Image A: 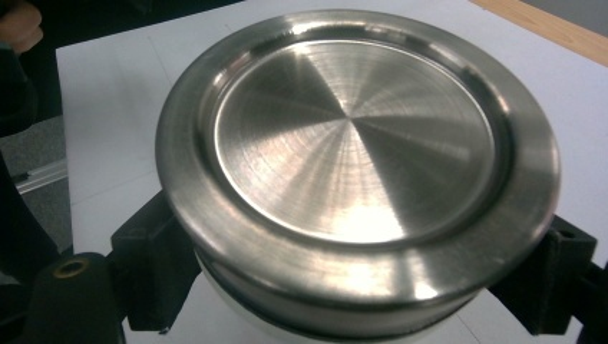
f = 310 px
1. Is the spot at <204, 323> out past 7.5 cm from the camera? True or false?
True.
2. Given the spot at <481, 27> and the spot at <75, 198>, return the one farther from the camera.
The spot at <481, 27>.
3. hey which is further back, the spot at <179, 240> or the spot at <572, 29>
The spot at <572, 29>.
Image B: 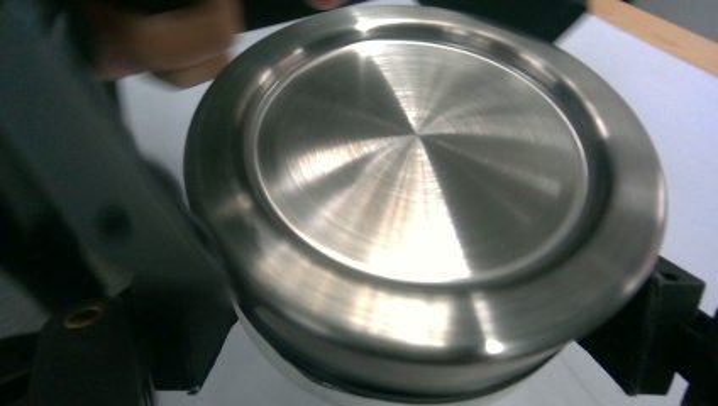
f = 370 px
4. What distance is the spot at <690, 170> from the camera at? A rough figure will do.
27 cm.
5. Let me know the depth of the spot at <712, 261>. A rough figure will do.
22 cm.
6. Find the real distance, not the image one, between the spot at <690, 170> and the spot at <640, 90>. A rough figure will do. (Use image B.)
10 cm.
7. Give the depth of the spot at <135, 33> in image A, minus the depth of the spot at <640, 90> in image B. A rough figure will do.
7 cm.
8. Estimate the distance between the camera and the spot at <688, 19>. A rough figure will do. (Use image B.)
149 cm.
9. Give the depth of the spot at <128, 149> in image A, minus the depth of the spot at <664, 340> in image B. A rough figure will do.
20 cm.
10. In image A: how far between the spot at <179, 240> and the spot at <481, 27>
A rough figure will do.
43 cm.
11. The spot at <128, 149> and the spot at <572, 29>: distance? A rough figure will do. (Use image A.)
55 cm.
